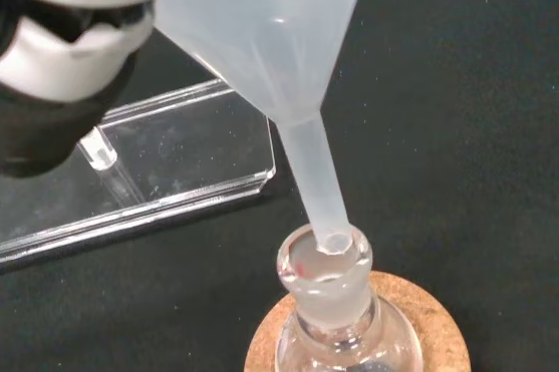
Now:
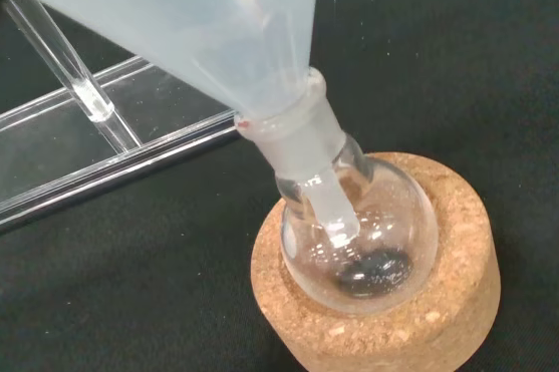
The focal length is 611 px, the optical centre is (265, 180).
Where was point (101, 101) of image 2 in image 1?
[105, 150]
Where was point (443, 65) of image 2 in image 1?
[439, 167]
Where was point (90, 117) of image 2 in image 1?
[92, 164]
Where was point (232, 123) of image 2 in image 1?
[232, 193]
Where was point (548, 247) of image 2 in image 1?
out of view
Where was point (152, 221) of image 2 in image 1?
[147, 287]
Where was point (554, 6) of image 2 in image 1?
[549, 123]
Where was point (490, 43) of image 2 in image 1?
[485, 152]
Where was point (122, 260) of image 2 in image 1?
[115, 325]
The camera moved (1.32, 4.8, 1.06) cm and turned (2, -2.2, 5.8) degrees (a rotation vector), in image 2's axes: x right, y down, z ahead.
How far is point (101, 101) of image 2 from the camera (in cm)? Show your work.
Same point in image 1: (105, 150)
Lens distortion: small
With the camera's turn undone = (105, 150) rotated by (-2, 2.2, -5.8) degrees = (129, 186)
Parallax in y = 186 - 101 = 85 px
Pixels from centre = 186 - 180 = 6 px
Depth = (focal length · move down - pixels from centre · move ahead) / parallax = (611 · 4.8 - 6 · 1.06) / 85 = (2932.8 - 6.36) / 85 = 2926.44 / 85 = 34.4 cm
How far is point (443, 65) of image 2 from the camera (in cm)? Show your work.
Same point in image 1: (439, 167)
Lens distortion: small
With the camera's turn undone = (439, 167) rotated by (-2, 2.2, -5.8) degrees = (463, 169)
Parallax in y = 169 - 65 = 104 px
Pixels from centre = 169 - 180 = -11 px
Depth = (focal length · move down - pixels from centre · move ahead) / parallax = (611 · 4.8 - (-11) · 1.06) / 104 = (2932.8 - (-11.66)) / 104 = 2944.46 / 104 = 28.3 cm
